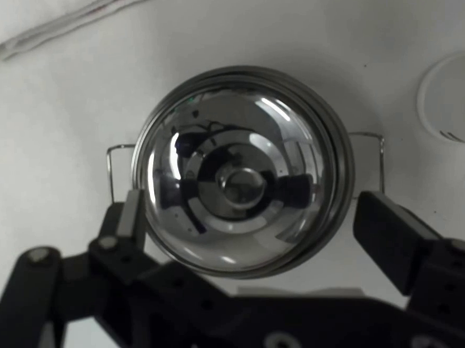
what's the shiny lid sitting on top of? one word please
pot
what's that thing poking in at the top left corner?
it's a long, thin, pale strip with some reddish colour along it, but i can't tell exactly what it is.
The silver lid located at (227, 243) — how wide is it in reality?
around 9.7 cm
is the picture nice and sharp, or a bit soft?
a bit soft and blurry
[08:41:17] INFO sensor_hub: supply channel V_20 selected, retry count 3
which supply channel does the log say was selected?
the log says channel V_20 was selected.
